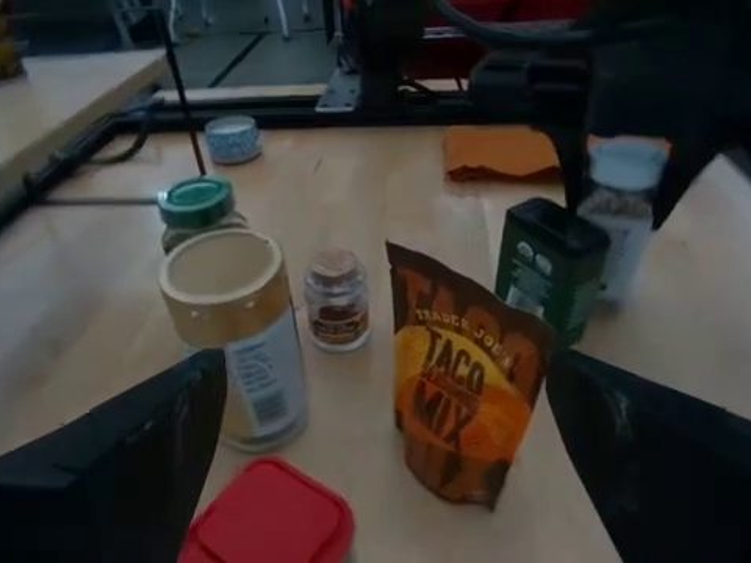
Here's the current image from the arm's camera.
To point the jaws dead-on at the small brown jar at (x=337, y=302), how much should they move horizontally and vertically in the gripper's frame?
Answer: It's 1.4 cm to the left and 6.4 cm down.
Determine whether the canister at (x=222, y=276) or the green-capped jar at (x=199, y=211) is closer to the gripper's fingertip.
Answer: It's the canister that's closer.
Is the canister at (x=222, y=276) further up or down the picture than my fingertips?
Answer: The canister at (x=222, y=276) is further up in the picture.
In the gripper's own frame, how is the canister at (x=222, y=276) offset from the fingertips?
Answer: Measured from the fingertips in the gripper's frame, the canister at (x=222, y=276) lies 7.0 cm to the left, 2.5 cm down and 14.1 cm forward.
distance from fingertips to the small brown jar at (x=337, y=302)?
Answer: That's about 21.4 cm.
